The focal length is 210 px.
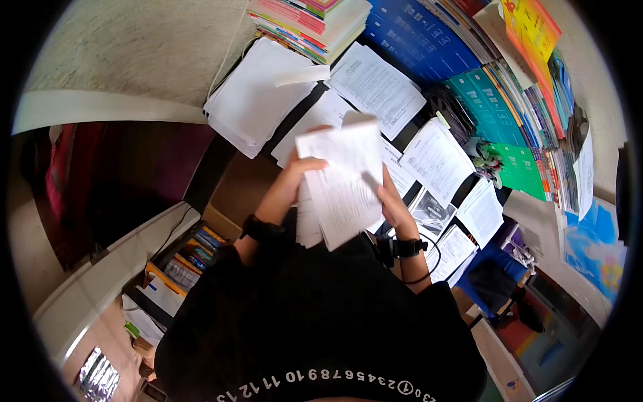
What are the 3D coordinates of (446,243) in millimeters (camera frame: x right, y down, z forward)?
(563, 215, 761)

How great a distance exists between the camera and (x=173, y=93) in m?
0.42

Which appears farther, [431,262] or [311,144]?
[431,262]

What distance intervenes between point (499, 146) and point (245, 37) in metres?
0.96

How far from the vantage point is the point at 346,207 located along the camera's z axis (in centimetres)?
37.2

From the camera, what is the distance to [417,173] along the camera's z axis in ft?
2.25

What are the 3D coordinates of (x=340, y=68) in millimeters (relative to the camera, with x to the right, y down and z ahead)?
(71, -416, 590)

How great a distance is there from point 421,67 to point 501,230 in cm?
139.6

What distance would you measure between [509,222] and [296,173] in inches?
69.72

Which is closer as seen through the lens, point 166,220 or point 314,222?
point 314,222

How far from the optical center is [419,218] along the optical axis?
722 mm

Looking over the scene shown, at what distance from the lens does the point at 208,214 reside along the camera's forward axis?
146.4 centimetres

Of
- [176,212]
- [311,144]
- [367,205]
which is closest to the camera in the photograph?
[311,144]

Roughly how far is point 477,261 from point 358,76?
1.38 meters

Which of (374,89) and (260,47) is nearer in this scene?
(260,47)

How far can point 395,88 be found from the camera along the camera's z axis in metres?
0.60

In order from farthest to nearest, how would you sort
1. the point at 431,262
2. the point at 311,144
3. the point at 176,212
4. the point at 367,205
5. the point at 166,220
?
the point at 176,212 → the point at 166,220 → the point at 431,262 → the point at 367,205 → the point at 311,144

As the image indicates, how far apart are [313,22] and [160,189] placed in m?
1.47

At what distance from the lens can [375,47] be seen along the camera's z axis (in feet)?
1.88

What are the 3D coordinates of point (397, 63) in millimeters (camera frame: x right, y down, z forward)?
(283, -473, 593)

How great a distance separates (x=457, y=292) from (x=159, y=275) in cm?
260.0

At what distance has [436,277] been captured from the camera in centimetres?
82.1

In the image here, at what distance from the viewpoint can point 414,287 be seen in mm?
366
